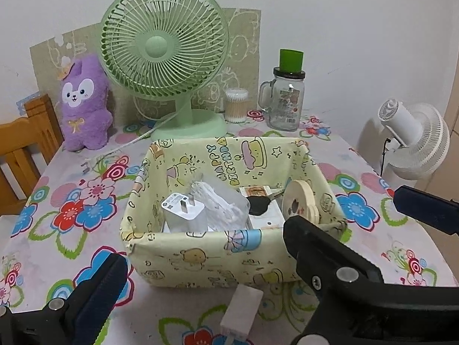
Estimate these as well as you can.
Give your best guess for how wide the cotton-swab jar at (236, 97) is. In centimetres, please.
Approx. 5.5 cm

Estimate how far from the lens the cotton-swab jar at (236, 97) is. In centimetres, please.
Approx. 50.5 cm

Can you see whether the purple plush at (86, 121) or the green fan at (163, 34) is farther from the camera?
The purple plush

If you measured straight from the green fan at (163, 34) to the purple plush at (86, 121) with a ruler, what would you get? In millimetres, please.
Approx. 276 mm

